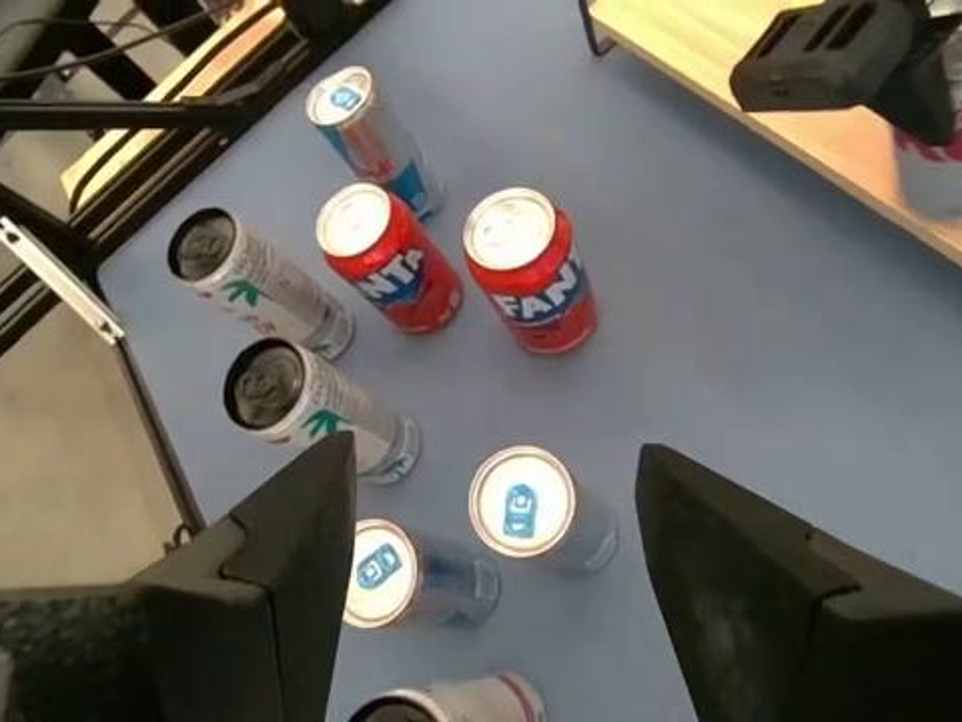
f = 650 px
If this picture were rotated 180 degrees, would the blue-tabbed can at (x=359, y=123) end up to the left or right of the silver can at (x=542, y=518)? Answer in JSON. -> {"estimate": "right"}
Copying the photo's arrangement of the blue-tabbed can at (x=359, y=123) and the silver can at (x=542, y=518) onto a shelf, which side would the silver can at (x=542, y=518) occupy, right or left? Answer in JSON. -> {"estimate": "right"}
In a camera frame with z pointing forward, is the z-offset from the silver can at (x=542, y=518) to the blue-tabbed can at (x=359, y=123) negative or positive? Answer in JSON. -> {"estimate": "positive"}
